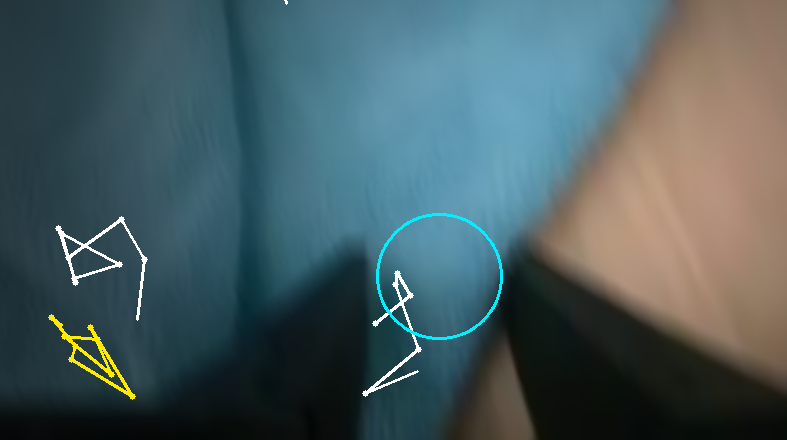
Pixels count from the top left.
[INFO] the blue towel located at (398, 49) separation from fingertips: 0.049 m
